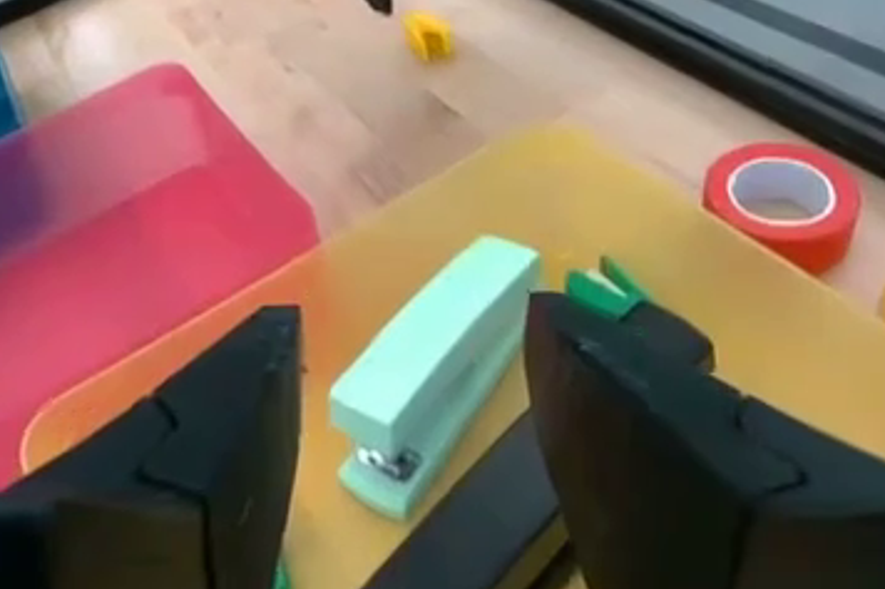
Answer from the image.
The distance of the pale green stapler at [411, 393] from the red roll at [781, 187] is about 0.204 metres.
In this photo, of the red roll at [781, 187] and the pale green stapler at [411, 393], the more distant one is the red roll.
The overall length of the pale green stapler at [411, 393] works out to 0.117 metres.
